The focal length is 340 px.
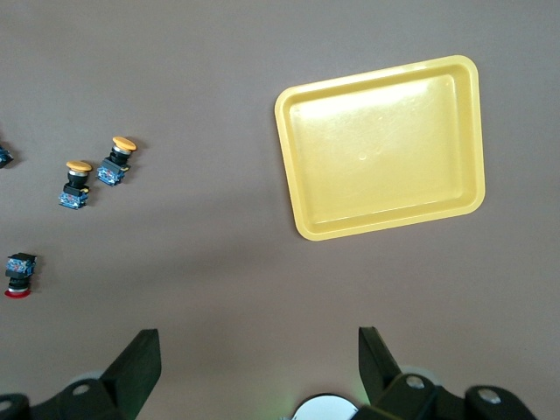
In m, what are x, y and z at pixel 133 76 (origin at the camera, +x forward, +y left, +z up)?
(0.570, 0.252, 0.229)

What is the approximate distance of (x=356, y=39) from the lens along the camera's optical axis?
554 millimetres

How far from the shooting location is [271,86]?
0.57 meters

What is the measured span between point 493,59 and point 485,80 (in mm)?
33

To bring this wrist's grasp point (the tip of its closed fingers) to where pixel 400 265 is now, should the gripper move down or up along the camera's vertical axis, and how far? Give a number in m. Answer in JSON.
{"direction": "down", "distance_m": 0.043}

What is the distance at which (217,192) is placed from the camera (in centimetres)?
61.2

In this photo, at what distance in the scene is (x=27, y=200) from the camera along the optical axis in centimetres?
61.8

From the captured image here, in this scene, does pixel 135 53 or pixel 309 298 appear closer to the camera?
pixel 135 53

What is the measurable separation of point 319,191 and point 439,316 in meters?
0.35

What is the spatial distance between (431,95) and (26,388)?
0.98m

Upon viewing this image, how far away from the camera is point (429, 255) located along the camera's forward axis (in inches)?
24.96

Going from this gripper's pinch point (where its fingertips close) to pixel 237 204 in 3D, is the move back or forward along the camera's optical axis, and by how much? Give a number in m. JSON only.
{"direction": "forward", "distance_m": 0.452}

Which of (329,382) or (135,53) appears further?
(329,382)

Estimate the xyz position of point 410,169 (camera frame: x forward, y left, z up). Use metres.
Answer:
(0.599, -0.229, 0.075)

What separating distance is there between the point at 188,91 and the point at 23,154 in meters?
0.32

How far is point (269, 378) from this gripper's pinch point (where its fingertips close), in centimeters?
60.1

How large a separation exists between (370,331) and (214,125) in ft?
1.68

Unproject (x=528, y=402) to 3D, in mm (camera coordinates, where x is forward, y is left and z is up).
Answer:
(700, -512, -399)

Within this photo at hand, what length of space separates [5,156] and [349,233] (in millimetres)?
620

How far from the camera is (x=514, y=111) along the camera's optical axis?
0.58m

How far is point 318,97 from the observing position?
22.46 inches

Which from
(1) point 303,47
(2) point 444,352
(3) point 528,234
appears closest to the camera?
(1) point 303,47

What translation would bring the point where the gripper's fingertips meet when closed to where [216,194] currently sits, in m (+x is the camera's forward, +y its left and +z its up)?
(0.449, 0.107, 0.090)

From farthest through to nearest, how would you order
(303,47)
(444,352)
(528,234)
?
(444,352), (528,234), (303,47)

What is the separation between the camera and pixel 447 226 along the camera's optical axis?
62.1cm

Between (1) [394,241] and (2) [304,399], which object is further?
(2) [304,399]

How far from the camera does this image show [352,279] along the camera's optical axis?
2.117 feet
